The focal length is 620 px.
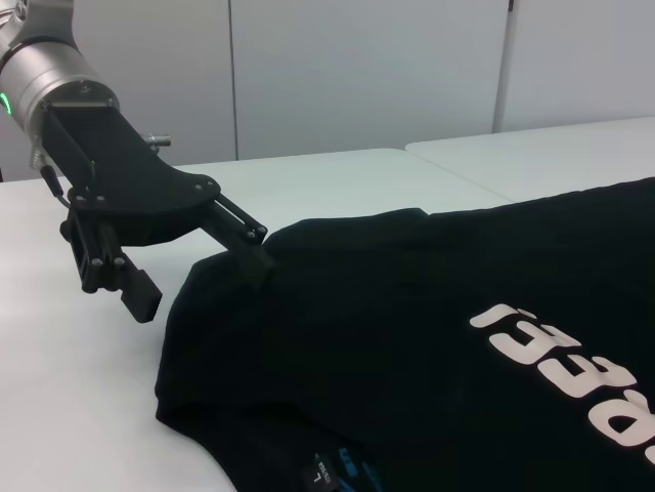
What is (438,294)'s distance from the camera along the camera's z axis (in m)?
0.454

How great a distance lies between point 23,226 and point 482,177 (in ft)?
1.629

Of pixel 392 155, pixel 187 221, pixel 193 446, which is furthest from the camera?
pixel 392 155

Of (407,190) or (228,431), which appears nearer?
(228,431)

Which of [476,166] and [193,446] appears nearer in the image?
[193,446]

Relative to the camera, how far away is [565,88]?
0.998 m

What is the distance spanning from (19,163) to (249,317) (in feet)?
2.031

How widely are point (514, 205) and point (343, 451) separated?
0.409 metres

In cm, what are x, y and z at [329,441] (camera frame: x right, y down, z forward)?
(-0.2, 9.5, 30.6)

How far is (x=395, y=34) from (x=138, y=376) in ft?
2.269

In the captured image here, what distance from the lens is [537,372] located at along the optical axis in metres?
0.367

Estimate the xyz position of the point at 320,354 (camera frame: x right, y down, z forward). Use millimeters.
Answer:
(-8, 65, 379)

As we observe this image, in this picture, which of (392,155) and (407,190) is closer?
(407,190)

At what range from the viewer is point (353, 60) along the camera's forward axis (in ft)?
2.969

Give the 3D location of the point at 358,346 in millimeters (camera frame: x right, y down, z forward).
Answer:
(16, 62, 388)

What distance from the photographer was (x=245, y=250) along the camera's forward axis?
37.8cm

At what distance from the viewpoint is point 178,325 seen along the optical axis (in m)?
0.400

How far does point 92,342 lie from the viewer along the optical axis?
0.392m

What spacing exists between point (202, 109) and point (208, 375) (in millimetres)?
633

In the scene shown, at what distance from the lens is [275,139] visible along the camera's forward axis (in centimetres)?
93.8

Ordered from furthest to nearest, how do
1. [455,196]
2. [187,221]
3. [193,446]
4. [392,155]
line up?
[392,155] > [455,196] > [187,221] > [193,446]

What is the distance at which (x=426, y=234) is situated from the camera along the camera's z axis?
0.549 metres

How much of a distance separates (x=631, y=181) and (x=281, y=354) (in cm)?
53.2
